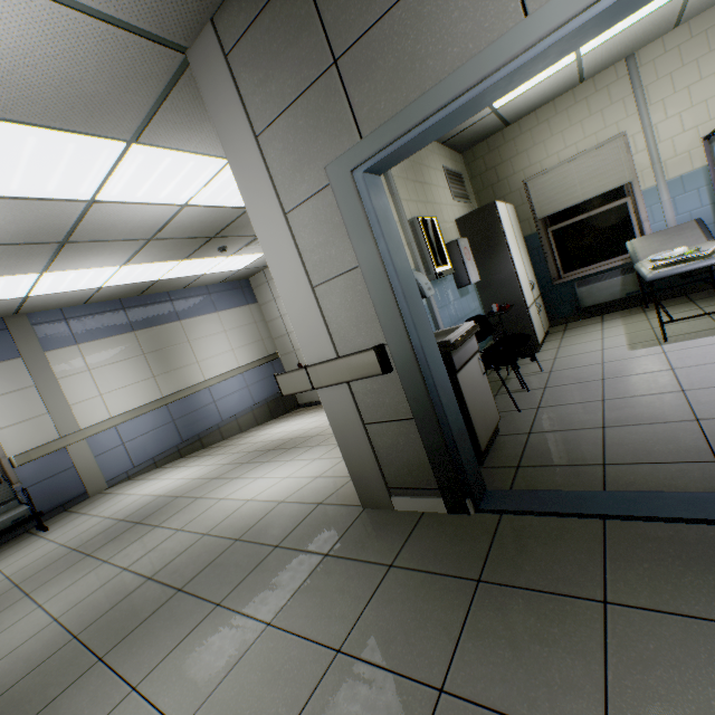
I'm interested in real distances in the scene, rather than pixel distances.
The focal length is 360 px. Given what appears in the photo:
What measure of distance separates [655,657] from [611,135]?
6222 millimetres

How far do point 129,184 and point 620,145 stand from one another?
6196mm

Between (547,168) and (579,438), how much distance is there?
4.82 metres

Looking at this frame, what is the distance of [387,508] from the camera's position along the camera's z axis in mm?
2531

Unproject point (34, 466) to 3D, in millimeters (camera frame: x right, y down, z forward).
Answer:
(-5177, 1744, 5723)

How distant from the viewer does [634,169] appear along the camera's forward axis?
5.00 metres

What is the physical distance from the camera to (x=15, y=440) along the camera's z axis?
562cm

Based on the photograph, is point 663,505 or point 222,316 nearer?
point 663,505

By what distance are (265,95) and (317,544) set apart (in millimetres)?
2838

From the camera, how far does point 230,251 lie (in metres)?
6.80

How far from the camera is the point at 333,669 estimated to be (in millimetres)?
1512

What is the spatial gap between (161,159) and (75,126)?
767 millimetres

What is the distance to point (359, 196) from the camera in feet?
6.37

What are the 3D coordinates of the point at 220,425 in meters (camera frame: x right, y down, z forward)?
(-3.18, 1.57, 8.30)

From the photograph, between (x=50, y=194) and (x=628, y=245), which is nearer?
(x=50, y=194)

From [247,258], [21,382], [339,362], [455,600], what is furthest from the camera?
[247,258]

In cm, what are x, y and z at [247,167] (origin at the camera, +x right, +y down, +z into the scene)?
(-71, -122, 229)

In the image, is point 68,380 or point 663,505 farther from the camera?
point 68,380

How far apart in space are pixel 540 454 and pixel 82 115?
13.0 ft

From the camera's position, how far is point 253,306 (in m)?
9.77

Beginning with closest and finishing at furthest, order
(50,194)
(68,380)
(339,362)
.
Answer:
(339,362)
(50,194)
(68,380)

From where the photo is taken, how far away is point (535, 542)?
1.78 m

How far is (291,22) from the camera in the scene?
6.17 ft
